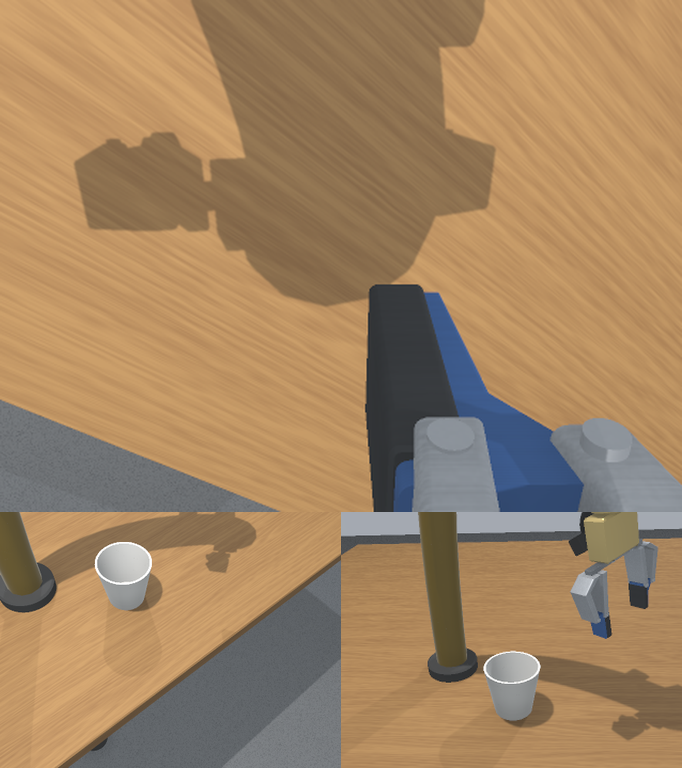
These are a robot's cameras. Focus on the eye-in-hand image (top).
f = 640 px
1. Which is nearer in depth, the spot at (329,45) or the spot at (600,219)? Reply in plain English.
In the comparison between the spot at (329,45) and the spot at (600,219), the closer to the camera is the spot at (329,45).
2. The spot at (296,316) vs the spot at (616,347), which is nearer the lens? Reply in plain English.
Of the spot at (296,316) and the spot at (616,347), the camera is closer to the spot at (296,316).
3. When you look at this photo, can you tell me which of the two, the spot at (511,373) or the spot at (162,306), is positioned farther away from the camera that took it? Reply in plain English.
Between the spot at (162,306) and the spot at (511,373), the one that lies farther from the camera is the spot at (511,373).
4. What distance is the spot at (71,45) from the camera at? Reply in plain English.
Measured from the camera, the spot at (71,45) is 21.3 cm away.
